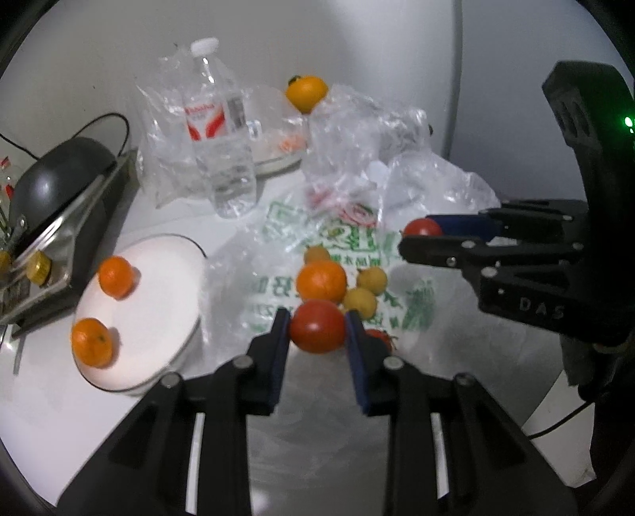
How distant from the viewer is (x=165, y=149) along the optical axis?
267 mm

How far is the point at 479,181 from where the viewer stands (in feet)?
0.73

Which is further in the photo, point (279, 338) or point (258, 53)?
point (258, 53)

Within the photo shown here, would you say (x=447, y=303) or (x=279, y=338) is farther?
(x=447, y=303)

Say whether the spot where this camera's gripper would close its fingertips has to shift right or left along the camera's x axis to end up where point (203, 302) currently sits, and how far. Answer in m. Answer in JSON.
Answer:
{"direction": "left", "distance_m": 0.076}

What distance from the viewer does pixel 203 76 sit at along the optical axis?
18.4 cm

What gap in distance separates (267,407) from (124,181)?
1.889ft

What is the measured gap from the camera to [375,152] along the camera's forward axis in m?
0.25

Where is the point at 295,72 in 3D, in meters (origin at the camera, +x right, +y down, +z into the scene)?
(-0.050, -0.450, 0.471)

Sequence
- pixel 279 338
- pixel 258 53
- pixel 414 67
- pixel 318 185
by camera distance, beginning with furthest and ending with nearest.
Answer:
pixel 414 67 > pixel 258 53 > pixel 318 185 > pixel 279 338

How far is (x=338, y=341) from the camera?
4.26 inches

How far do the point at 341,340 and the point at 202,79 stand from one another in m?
0.27

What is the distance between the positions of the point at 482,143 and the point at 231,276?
596 millimetres

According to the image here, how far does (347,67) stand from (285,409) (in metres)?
0.70

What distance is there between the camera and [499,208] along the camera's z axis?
128mm

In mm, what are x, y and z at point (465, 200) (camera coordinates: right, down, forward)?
(164, -62, 225)

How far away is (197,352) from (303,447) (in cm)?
10.6

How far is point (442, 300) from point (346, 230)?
0.421 feet

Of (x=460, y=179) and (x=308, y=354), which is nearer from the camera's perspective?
(x=308, y=354)

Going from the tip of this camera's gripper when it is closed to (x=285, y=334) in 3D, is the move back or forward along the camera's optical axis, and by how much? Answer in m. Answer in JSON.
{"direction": "back", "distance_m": 0.028}

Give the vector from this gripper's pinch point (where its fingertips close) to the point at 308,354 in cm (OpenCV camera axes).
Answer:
(-0.5, 3.8, 4.0)

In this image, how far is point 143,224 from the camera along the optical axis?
0.31 meters

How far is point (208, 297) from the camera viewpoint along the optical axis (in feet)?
0.51

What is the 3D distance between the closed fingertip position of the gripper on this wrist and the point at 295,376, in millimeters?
59

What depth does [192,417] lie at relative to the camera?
0.06 m

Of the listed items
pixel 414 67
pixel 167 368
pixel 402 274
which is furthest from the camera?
pixel 414 67

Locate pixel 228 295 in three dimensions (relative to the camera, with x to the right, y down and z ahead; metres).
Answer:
(-0.066, 0.029, 0.174)
